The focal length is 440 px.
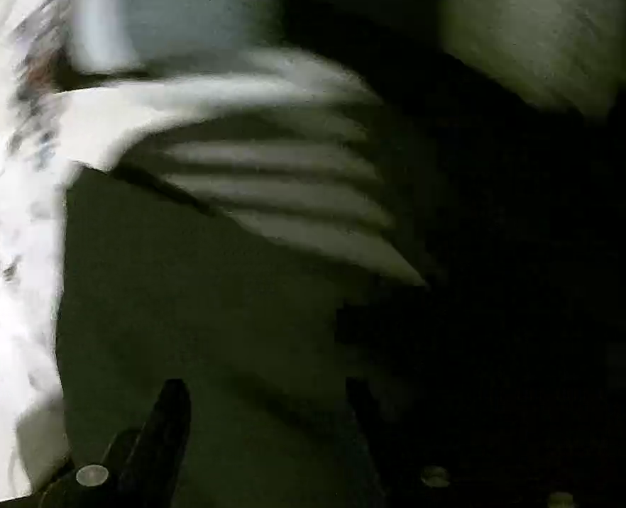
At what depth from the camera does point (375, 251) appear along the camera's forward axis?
0.166 meters

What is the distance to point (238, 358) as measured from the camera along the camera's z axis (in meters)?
0.185

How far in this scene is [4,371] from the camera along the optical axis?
27.2cm

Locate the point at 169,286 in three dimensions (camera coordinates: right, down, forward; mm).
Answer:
(-69, 16, 202)

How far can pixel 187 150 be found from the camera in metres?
0.202

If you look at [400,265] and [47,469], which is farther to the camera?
[47,469]

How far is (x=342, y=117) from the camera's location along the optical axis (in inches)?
6.72

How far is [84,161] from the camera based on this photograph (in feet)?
0.804

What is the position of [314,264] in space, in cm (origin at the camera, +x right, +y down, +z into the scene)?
(0.1, 0.4, 17.5)

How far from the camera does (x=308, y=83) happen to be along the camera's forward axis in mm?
170

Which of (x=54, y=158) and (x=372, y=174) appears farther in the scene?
(x=54, y=158)

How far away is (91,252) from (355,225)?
0.151m

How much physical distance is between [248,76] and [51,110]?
18.1cm

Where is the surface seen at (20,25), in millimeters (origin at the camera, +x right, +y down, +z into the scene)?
(-264, -223, 299)

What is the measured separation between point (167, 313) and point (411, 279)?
11.6 cm

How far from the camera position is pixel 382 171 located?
0.165 meters

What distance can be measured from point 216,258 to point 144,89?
0.381 ft

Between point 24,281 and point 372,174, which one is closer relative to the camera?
point 372,174

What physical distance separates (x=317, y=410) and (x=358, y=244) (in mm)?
68

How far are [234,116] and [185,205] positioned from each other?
0.159ft

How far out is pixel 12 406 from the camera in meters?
0.267
